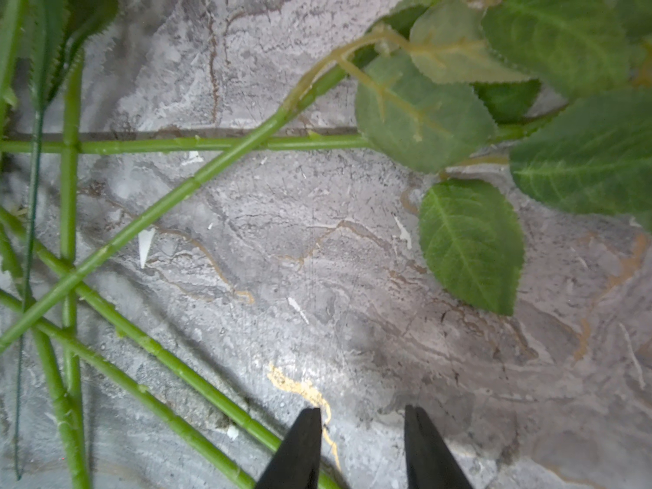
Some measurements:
Would an arrow drawn from the gripper pointing toward the smooth stem @ column 67, row 418 aim to the right or left?
Answer: left
If a tag for the gripper must sit beside it facing away from the smooth stem @ column 67, row 418, should it go on the gripper's left or right side?
Answer: right
